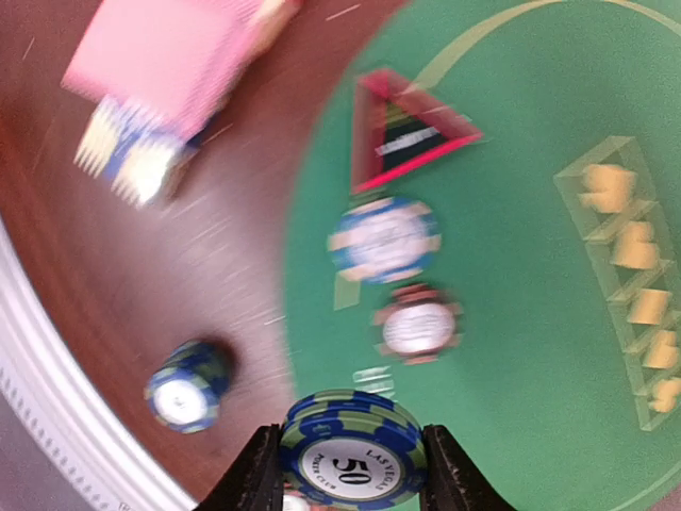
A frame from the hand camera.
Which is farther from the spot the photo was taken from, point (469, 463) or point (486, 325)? point (486, 325)
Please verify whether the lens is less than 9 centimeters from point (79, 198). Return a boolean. false
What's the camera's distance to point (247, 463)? 7.0 centimeters
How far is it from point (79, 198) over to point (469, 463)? 24.8 centimeters
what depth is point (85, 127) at 18.1 centimeters
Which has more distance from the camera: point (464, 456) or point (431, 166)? point (431, 166)
